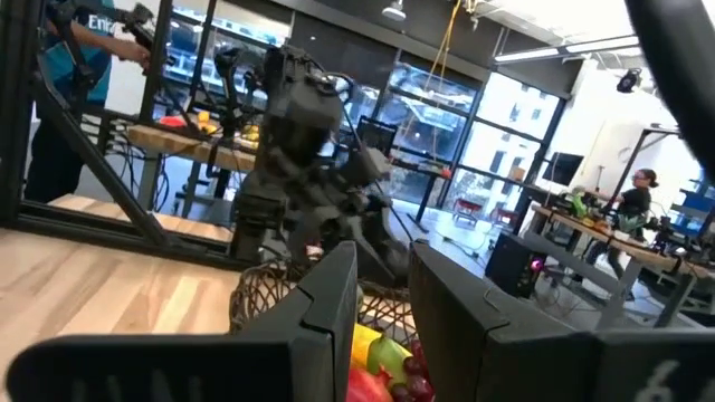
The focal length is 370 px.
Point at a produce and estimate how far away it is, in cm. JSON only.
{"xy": [385, 352], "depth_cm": 37.1}
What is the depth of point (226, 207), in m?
2.731
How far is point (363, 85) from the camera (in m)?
4.500
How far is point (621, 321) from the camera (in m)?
2.832
